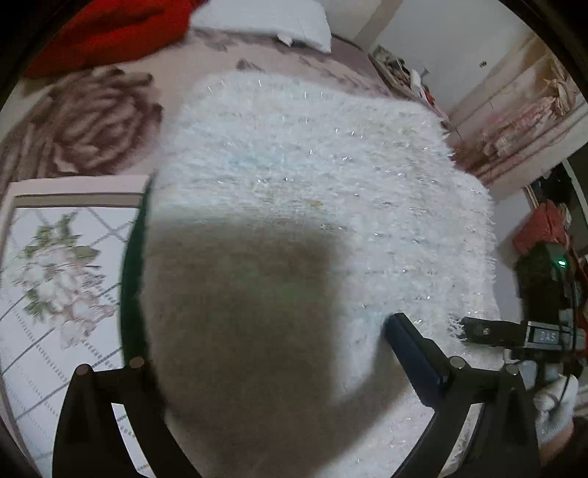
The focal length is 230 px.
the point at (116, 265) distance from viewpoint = 16.9 centimeters
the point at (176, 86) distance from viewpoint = 27.3 centimeters
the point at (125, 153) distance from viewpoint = 20.8 centimeters
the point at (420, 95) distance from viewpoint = 78.4 centimeters
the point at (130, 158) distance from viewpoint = 20.9 centimeters
